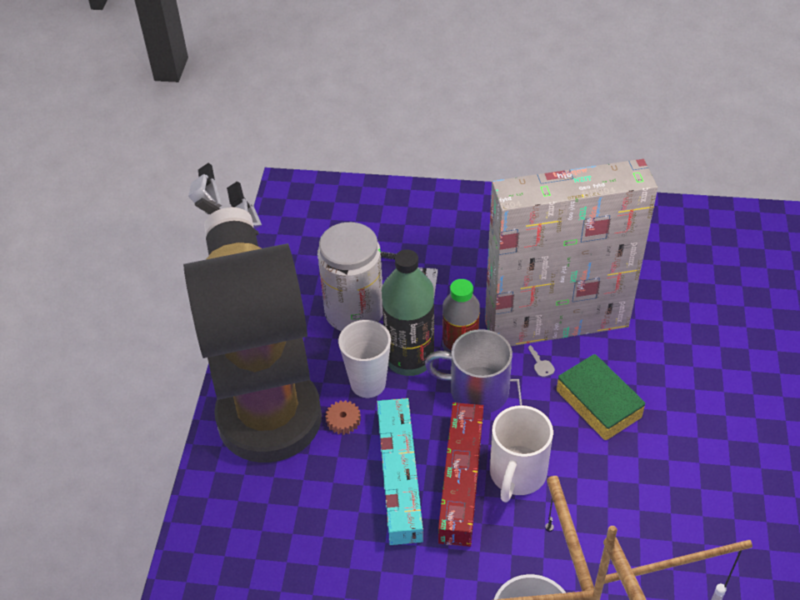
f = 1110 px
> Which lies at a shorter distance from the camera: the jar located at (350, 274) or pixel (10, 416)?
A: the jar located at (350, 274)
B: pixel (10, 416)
A
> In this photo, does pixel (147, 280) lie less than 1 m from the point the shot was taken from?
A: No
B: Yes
A
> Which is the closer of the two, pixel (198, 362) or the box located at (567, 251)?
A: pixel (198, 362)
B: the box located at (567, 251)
B
